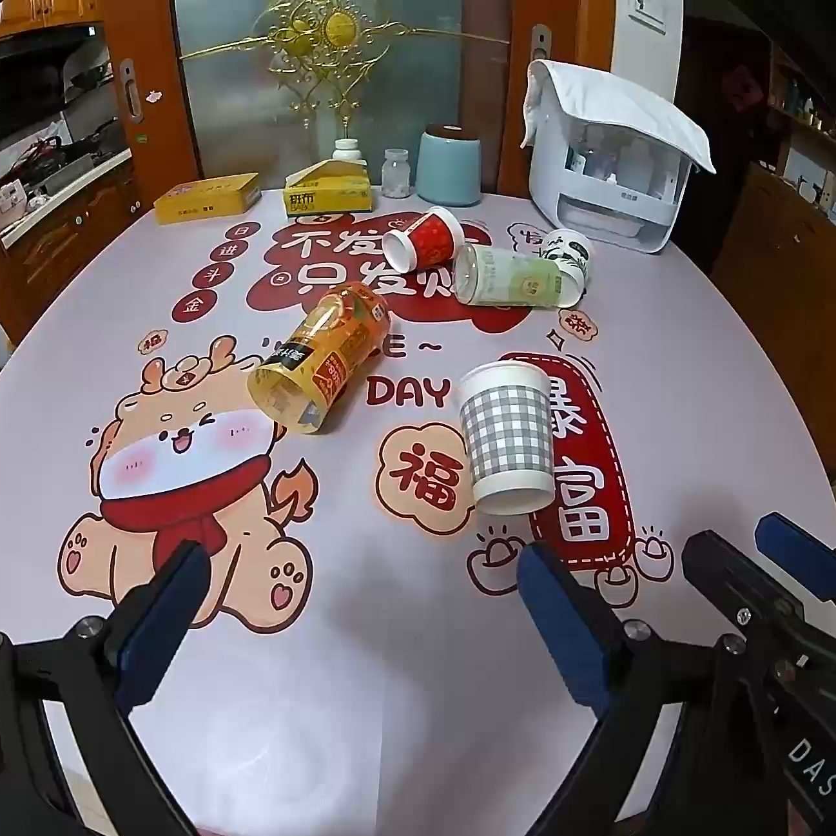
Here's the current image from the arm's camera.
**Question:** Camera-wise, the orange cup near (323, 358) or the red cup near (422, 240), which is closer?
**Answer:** the orange cup

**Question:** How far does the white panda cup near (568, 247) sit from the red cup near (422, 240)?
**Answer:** 17.1 centimeters

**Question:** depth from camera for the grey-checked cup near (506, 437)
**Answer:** 22.7 centimeters

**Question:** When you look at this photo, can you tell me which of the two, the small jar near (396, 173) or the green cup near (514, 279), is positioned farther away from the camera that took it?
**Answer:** the small jar

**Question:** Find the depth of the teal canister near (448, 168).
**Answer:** 51.3 centimeters

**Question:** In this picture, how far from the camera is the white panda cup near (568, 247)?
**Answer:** 37.0 centimeters

